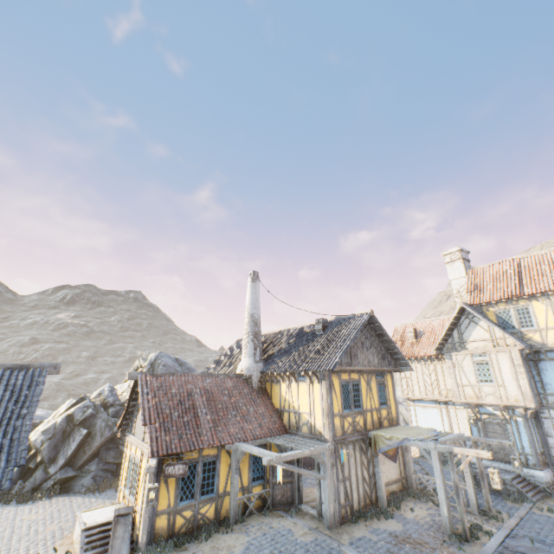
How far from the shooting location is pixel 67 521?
455 inches

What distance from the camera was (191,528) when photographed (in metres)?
10.5

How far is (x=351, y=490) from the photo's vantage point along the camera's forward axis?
1188 cm

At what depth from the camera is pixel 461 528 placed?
10055 mm

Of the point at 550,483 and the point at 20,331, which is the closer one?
the point at 550,483

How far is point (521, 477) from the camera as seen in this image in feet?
46.8

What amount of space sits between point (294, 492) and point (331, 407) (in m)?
4.30

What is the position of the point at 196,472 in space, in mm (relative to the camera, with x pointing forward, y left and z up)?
(11102, 3244, -7823)

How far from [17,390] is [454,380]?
72.1 ft

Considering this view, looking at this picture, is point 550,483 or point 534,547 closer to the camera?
point 534,547

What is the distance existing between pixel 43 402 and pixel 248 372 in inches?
1632

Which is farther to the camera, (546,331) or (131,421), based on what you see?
(546,331)

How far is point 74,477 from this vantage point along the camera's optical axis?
15.1 meters

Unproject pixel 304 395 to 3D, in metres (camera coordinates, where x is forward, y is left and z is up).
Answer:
(13.53, -1.33, -5.77)

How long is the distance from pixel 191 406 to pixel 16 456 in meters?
5.98

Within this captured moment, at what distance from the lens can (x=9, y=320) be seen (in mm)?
73312

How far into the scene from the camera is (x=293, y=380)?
14.1 metres

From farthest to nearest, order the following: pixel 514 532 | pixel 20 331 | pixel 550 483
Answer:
1. pixel 20 331
2. pixel 550 483
3. pixel 514 532

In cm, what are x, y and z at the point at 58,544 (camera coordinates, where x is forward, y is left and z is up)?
(999, 788, -963)

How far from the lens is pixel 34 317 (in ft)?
259

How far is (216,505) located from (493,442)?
11.9 m

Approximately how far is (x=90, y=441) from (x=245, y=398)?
32.4 feet

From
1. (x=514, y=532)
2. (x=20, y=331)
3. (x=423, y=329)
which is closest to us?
(x=514, y=532)
